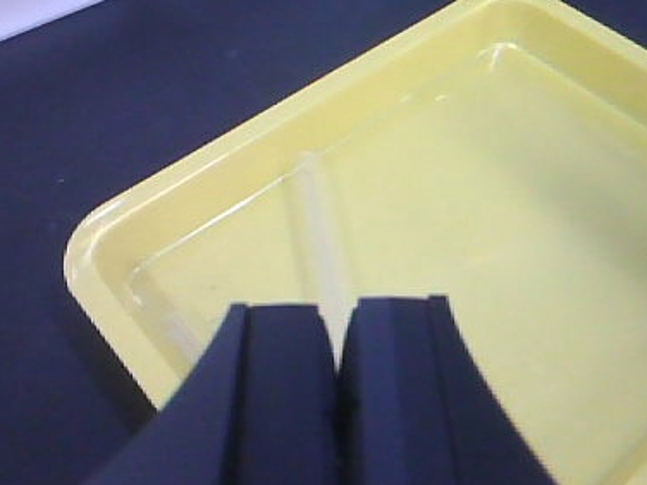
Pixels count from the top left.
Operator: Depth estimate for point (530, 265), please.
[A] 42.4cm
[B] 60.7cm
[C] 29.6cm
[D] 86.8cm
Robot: A
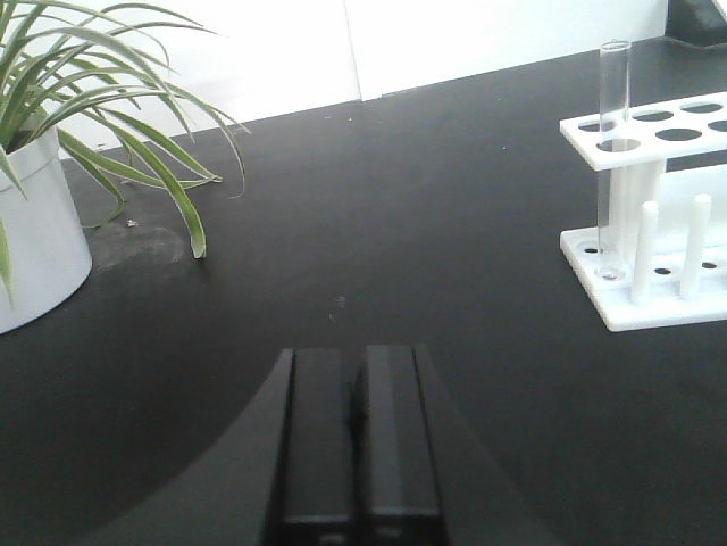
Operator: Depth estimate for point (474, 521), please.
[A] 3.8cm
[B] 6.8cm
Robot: B
